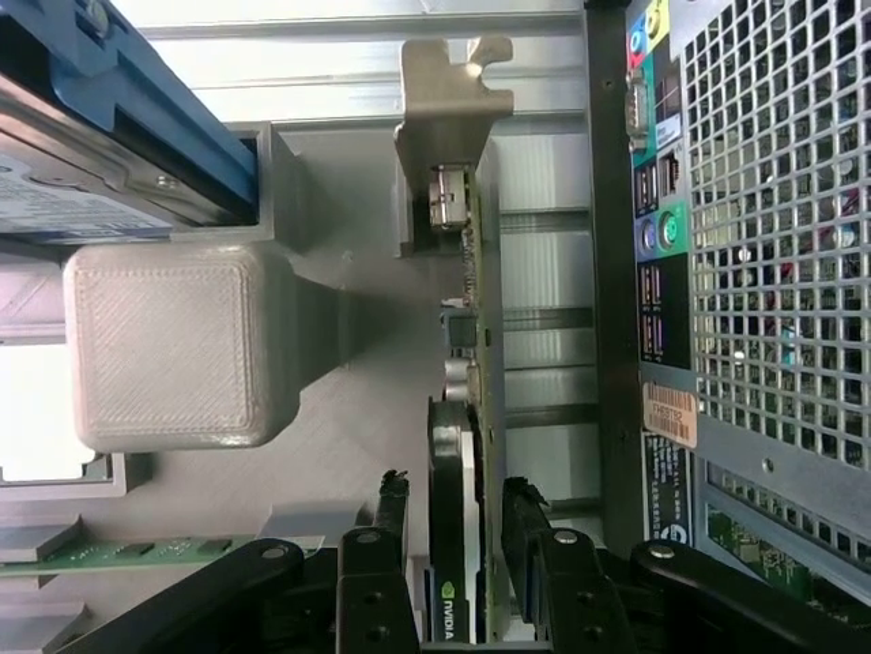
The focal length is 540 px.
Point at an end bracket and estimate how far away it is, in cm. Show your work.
Position in the image: (449, 97)
Edge pixels: (402, 117), (511, 114)
Size in the image = √((511 - 402)² + (117 - 114)²) = 109 px
Actual size ≈ 1.9 cm
Distance from the camera = focal length · actual size / size in the image = 540 · 1.9 / 109 = 9.4 cm
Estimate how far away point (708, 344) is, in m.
0.158
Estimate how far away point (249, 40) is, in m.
0.213
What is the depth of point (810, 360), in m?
0.117
